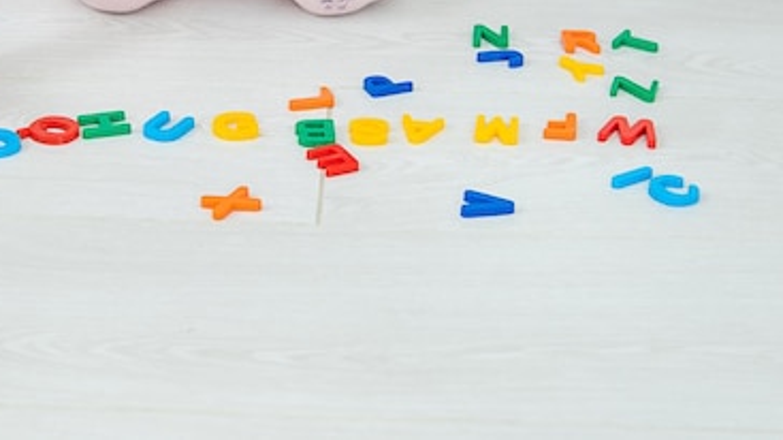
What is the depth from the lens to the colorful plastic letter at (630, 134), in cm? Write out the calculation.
Opposite edges: (598, 131), (657, 139)
True size across the view ~ 4.0 cm
Size in the image = sqrt((657 - 598)**2 + (139 - 131)**2) = 60 px
Focal length ~ 1660 px
Depth = focal length * true size / size in the image = 1660 * 4.0 / 60 = 110.7 cm
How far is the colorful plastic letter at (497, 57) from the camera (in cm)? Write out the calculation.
Opposite edges: (476, 53), (524, 60)
True size across the view ~ 3.5 cm
Size in the image = sqrt((524 - 476)**2 + (60 - 53)**2) = 49 px
Depth = focal length * true size / size in the image = 1660 * 3.5 / 49 = 118.6 cm
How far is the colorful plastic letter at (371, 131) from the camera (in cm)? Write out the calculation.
Opposite edges: (348, 131), (389, 131)
True size across the view ~ 2.7 cm
Size in the image = 389 - 348 = 41 px
Depth = focal length * true size / size in the image = 1660 * 2.7 / 41 = 109.3 cm
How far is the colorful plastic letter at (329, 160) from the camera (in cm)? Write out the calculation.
Opposite edges: (305, 152), (359, 169)
True size across the view ~ 3.6 cm
Size in the image = sqrt((359 - 305)**2 + (169 - 152)**2) = 57 px
Depth = focal length * true size / size in the image = 1660 * 3.6 / 57 = 104.8 cm
